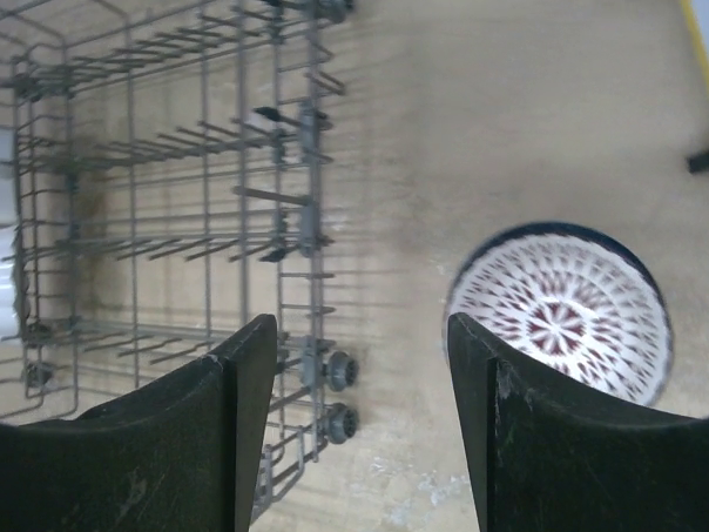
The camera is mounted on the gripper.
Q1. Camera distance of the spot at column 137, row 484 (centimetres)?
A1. 6.1 centimetres

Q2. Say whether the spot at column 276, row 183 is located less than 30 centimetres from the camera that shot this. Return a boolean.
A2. false

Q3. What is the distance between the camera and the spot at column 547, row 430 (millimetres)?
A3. 68 millimetres

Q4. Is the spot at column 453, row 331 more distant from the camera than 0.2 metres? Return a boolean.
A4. false

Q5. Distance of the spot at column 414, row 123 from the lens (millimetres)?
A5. 400 millimetres

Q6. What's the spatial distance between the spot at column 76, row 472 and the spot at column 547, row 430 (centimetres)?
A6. 6.2 centimetres

